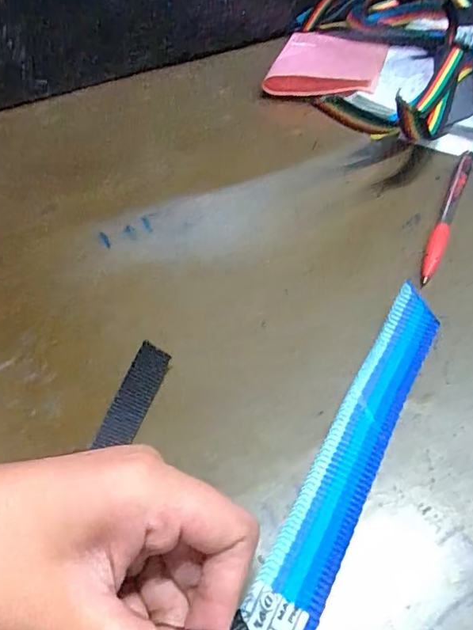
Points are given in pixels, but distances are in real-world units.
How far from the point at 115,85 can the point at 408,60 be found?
0.274m

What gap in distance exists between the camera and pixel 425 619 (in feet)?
0.584

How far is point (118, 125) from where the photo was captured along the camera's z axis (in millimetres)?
525

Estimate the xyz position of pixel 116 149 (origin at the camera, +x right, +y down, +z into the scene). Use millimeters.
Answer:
(-134, -186, 553)

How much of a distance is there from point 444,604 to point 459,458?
0.059 m

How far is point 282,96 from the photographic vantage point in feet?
1.367

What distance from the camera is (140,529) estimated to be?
15.0 cm

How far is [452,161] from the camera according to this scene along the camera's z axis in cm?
35.4

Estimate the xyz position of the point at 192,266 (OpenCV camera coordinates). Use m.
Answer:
(-0.027, -0.030, 0.306)

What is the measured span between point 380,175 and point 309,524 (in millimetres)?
250

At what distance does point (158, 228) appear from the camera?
32.3 cm

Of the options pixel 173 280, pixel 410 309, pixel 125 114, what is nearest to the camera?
pixel 410 309

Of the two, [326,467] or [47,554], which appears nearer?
[47,554]

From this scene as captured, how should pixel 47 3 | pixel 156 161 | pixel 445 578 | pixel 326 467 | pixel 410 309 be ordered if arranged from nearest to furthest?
pixel 445 578 → pixel 326 467 → pixel 410 309 → pixel 47 3 → pixel 156 161

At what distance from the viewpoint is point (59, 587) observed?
141mm

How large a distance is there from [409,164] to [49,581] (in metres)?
0.340

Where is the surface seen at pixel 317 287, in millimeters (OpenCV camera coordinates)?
(49, -17, 297)

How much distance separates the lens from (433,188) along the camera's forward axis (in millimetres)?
335

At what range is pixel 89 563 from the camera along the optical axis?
14.9 cm

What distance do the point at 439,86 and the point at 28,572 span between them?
0.413 metres

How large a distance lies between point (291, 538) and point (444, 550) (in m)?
0.060

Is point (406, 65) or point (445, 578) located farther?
point (406, 65)

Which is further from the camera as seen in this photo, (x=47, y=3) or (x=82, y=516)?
(x=47, y=3)
